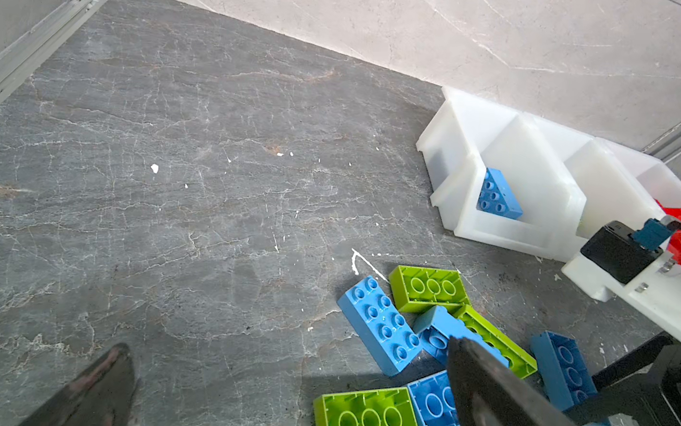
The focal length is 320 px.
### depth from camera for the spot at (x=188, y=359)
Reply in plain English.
Around 0.215m.

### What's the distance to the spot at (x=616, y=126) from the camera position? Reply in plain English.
Approximately 0.781m.

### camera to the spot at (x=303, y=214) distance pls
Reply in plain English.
Looks like 0.320m.

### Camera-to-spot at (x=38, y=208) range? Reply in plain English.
I'd say 0.220m.

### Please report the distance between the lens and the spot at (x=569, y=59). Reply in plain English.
Maybe 0.647m.

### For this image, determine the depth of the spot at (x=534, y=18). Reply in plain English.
0.578m from the camera.

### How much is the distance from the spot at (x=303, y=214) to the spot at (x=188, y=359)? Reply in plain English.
About 0.154m, straight-line.

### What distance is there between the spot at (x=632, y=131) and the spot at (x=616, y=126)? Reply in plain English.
0.048m or so.

